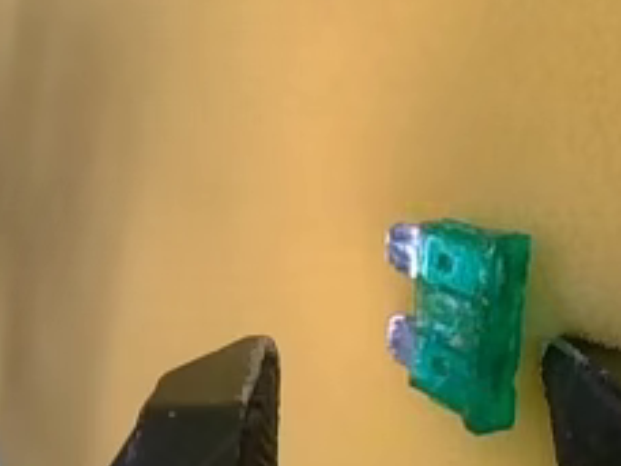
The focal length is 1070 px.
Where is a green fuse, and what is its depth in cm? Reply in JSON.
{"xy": [469, 322], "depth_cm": 10.0}
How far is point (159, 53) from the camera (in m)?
0.17
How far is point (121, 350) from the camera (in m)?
0.19
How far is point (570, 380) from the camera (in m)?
0.09
